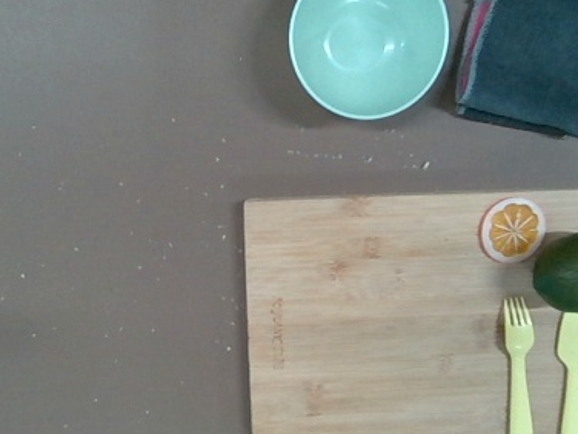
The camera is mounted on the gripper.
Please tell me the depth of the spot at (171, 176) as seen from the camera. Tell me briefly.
Approximately 50.8 cm.
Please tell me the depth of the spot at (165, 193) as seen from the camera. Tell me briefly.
Approximately 51.1 cm.
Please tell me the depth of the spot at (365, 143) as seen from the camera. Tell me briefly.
Approximately 51.8 cm.
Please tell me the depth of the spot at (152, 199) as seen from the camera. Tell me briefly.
Approximately 51.1 cm.
